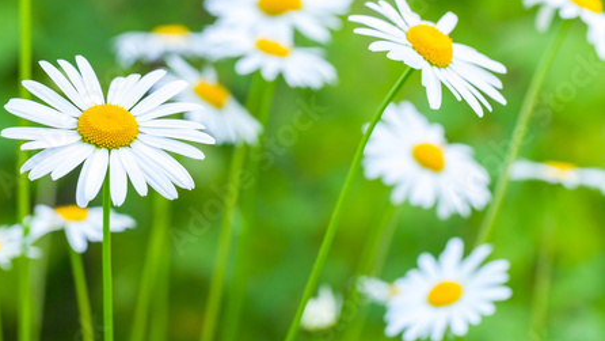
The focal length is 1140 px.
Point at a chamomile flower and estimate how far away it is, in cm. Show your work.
Pixel: (107, 132)
Edges: (7, 110), (202, 154)
Apparent size = √((202 − 7)² + (154 − 110)²) = 200 px
Actual size ≈ 4.6 cm
Distance = focal length × actual size / apparent size = 1140 × 4.6 / 200 = 26.2 cm
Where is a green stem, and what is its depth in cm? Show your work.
Pixel: (520, 129)
Edges: (479, 243), (563, 23)
Apparent size = √((563 − 479)² + (243 − 23)²) = 235 px
Actual size ≈ 7.2 cm
Distance = focal length × actual size / apparent size = 1140 × 7.2 / 235 = 34.9 cm
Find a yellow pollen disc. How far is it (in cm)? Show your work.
Pixel: (107, 127)
Edges: (77, 122), (137, 131)
Apparent size = √((137 − 77)² + (131 − 122)²) = 61 px
Actual size ≈ 1.4 cm
Distance = focal length × actual size / apparent size = 1140 × 1.4 / 61 = 26.2 cm
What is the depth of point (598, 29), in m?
0.360
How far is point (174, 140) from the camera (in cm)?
26.5
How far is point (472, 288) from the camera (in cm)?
37.0
